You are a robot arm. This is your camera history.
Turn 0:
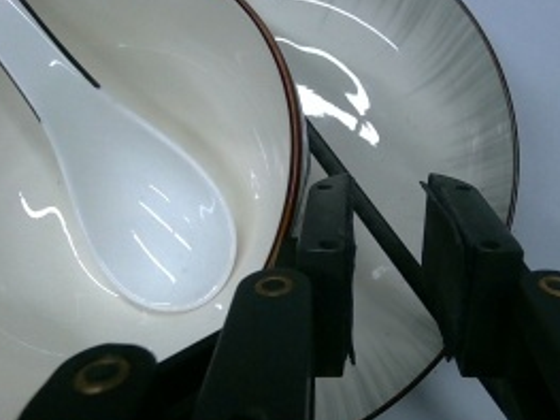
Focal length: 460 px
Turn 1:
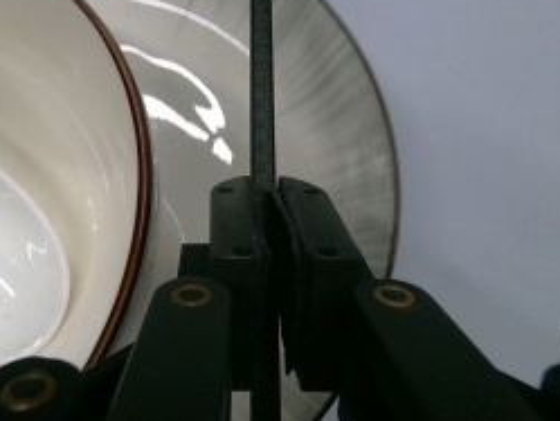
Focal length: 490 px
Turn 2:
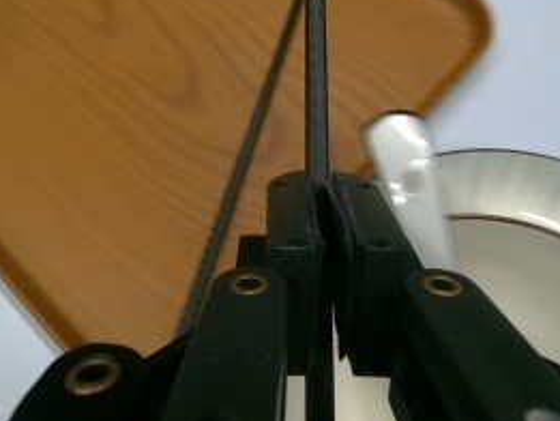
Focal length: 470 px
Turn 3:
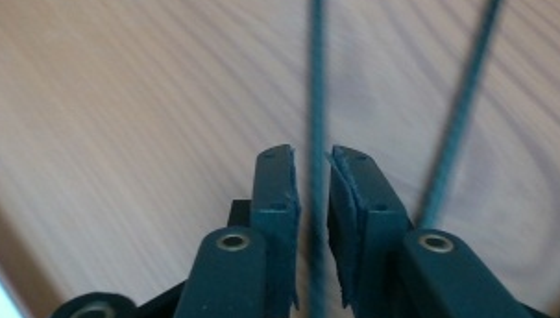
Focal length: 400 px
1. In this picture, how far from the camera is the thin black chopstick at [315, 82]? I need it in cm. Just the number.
14.1
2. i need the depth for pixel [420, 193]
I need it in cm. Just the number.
13.1
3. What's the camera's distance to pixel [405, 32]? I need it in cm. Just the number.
14.5
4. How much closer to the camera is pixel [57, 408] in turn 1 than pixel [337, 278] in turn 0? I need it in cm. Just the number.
2.2
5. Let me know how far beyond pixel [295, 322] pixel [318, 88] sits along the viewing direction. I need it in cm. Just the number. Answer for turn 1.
6.2
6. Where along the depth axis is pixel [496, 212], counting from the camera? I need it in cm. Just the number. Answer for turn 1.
16.4
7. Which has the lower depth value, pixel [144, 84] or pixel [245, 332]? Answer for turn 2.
pixel [245, 332]
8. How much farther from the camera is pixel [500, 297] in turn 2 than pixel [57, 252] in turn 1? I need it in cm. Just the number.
8.1
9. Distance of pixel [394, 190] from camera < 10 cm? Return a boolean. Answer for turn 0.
false
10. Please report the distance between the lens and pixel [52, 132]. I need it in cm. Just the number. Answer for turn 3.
13.6
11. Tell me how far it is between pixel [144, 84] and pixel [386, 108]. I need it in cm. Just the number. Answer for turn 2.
12.7
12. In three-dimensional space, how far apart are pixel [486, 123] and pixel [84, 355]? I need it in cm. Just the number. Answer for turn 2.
22.0
